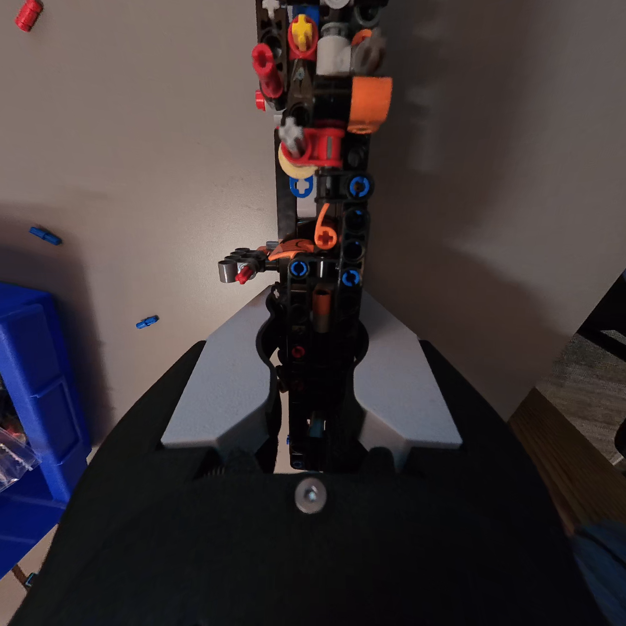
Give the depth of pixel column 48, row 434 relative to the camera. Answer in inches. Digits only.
7.9

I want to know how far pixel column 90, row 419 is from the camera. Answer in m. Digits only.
0.263

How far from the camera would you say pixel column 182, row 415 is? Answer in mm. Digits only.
68

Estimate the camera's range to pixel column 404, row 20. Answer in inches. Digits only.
5.0

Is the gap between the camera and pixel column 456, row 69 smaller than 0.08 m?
No.

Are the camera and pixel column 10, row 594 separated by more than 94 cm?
No.

